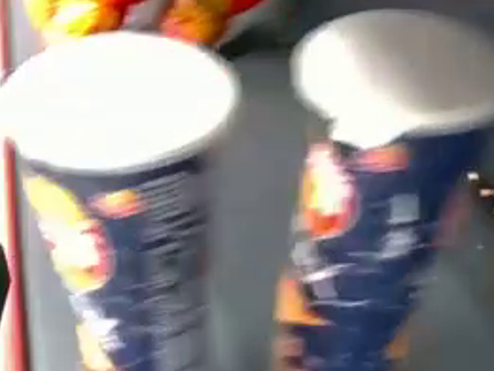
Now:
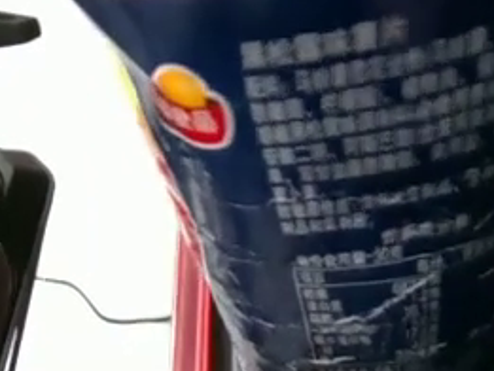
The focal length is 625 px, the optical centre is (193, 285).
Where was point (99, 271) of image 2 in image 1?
out of view
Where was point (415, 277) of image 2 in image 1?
moved
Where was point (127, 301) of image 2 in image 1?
out of view
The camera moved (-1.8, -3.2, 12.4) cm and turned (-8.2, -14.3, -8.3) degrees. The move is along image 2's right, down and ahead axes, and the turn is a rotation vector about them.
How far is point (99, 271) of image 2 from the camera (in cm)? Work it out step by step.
Same point in image 1: out of view, so can't triangulate
Estimated depth ~ 139.8 cm
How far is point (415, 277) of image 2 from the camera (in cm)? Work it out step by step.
Same point in image 1: it moved, so can't triangulate
Estimated depth ~ 8.4 cm
